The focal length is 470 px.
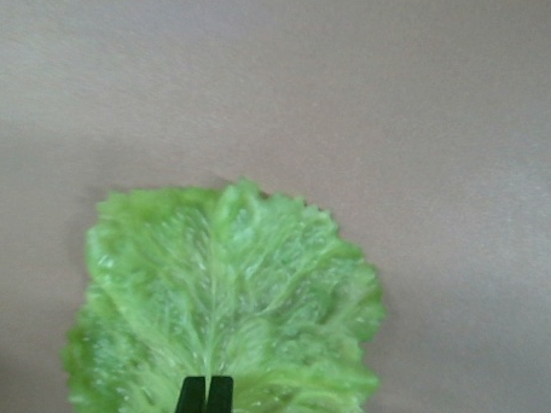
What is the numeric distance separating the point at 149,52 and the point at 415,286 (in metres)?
0.136

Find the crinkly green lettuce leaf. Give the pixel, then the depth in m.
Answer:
(220, 313), 0.157 m

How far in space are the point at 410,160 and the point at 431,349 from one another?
74mm

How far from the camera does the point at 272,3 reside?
0.179 m

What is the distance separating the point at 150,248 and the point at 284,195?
0.053m

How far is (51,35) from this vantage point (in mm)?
177

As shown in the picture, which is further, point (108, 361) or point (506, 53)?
point (506, 53)

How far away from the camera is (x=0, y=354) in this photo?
179 mm

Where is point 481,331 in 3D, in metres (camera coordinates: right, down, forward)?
(0.080, 0.049, 0.185)

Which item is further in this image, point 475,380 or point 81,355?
point 475,380

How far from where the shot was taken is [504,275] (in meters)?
0.184

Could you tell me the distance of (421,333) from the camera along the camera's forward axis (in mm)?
184

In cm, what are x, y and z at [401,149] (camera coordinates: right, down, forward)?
(4.7, -2.1, 18.2)

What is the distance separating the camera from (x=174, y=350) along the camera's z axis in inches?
6.07

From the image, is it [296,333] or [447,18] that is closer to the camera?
[296,333]

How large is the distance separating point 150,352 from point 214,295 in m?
0.030

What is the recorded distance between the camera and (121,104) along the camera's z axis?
17.8 cm

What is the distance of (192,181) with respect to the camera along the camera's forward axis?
0.180m
